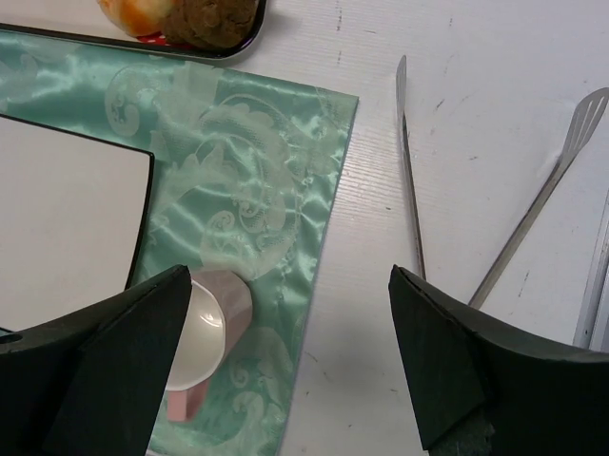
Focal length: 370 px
Operator: Looking from the gripper camera, is the cup or the white plate at pixel 74,192 the one farther from the fingertips?
Robot: white plate
Operator: Answer up or down. In the frame, which way is the cup from the croissant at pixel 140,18?
Robot: down
Operator: Is the end effector offset to the left relative to the croissant?
Robot: No
